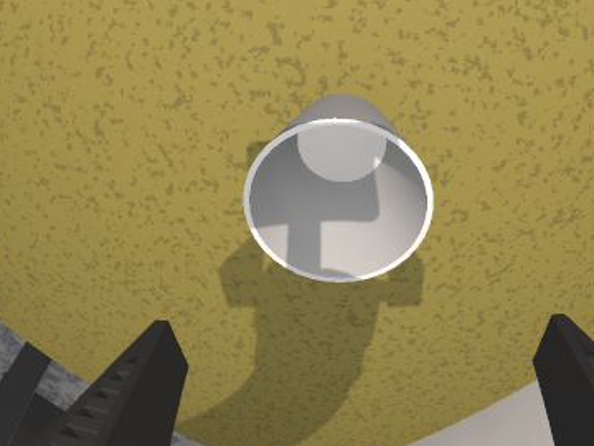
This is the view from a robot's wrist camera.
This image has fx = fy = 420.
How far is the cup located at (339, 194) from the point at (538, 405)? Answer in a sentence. The real-world distance between the cup located at (339, 194) and the point at (538, 405) is approximately 37.2 cm.
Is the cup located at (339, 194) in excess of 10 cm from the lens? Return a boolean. true
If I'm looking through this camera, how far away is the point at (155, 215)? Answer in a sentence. Measured from the camera, the point at (155, 215) is 32.3 cm away.
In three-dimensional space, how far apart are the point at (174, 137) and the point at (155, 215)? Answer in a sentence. The segment joining the point at (174, 137) and the point at (155, 215) has a length of 7.1 cm.
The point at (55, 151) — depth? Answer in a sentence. The point at (55, 151) sits 30.1 cm from the camera.
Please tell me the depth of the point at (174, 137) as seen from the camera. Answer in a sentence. The point at (174, 137) appears at a camera distance of 28.4 cm.
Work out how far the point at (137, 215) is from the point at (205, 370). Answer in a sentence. Between the point at (137, 215) and the point at (205, 370), the distance is 20.0 cm.
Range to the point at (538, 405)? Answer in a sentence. The point at (538, 405) has a depth from the camera of 40.5 cm.
